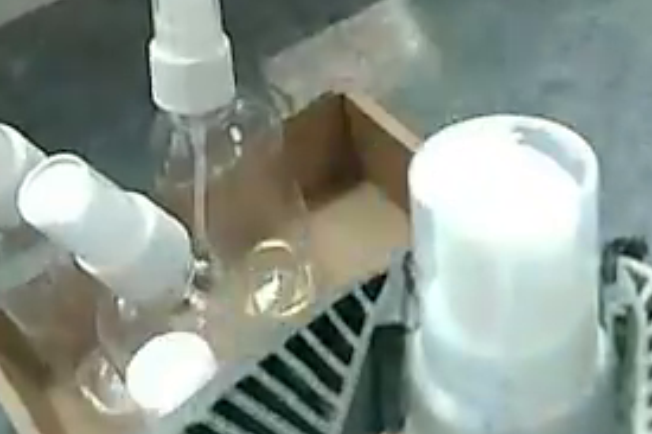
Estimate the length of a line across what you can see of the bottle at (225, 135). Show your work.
Real size ≈ 3.8 cm
Edge pixels: (156, 155), (279, 120)
Size in the image = sqrt((279 - 156)^2 + (155 - 120)^2) = 128 px
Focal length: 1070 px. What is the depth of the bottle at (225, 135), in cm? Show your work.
Depth = focal length * real size / size in the image = 1070 * 3.8 / 128 = 31.8 cm
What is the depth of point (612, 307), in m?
0.127
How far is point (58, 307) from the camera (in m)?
0.317
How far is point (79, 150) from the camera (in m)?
0.433
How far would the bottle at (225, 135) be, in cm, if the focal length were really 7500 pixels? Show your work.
Depth = focal length * real size / size in the image = 7500 * 3.8 / 128 = 222.7 cm
